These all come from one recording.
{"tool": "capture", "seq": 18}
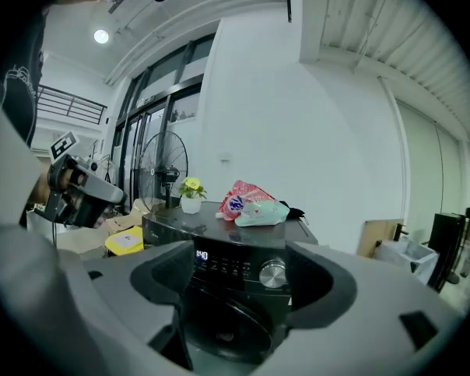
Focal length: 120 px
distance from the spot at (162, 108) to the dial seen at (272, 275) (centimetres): 279.8
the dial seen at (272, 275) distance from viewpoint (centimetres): 21.2
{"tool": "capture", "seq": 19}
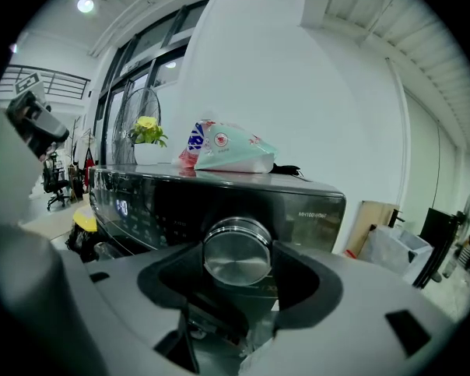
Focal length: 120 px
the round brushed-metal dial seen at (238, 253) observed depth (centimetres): 8.8
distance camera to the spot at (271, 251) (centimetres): 9.0
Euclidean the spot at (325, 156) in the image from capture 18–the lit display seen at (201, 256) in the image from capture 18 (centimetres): 109.8
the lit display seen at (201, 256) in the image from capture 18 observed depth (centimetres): 27.4
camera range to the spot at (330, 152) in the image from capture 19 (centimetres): 68.5
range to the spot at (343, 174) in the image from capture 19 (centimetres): 68.6
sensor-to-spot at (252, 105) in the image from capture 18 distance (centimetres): 99.6
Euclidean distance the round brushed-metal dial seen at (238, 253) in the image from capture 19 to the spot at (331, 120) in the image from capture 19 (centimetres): 104.8
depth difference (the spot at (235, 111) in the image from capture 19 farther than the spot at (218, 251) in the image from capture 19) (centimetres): 70.0
